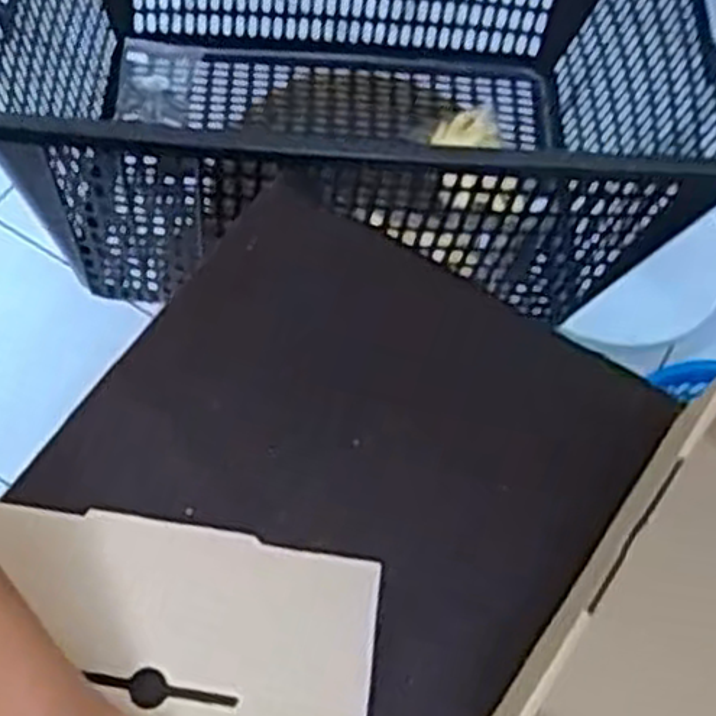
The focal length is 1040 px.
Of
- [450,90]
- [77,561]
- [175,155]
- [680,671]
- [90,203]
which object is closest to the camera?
[77,561]

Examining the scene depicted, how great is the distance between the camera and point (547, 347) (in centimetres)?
58.9

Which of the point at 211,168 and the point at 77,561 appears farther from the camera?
the point at 211,168

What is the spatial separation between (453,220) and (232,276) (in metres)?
0.199

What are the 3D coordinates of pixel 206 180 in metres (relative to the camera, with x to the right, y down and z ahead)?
(-0.101, -0.118, 0.681)

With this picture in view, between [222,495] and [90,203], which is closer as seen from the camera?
[222,495]

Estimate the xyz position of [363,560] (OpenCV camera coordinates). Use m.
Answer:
(0.002, 0.096, 0.503)

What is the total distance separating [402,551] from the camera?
50.8cm

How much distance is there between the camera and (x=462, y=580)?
507 millimetres

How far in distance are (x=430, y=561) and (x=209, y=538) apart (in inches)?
4.18

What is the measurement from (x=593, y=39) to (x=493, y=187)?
1.292 ft

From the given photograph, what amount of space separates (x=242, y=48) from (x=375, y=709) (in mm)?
771

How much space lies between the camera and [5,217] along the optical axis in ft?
4.901

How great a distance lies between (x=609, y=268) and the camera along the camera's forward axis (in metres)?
0.846

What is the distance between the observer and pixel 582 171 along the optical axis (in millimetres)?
657

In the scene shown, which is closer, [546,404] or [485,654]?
[485,654]

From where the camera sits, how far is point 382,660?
48.9 cm

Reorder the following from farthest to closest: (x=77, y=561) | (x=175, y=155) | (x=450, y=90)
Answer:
(x=450, y=90), (x=175, y=155), (x=77, y=561)

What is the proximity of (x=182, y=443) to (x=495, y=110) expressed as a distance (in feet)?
2.226

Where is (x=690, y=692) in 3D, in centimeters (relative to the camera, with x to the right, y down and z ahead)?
(16.1, 16.4, 54.2)

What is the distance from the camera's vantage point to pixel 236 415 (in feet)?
1.744

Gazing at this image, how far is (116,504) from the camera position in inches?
19.62
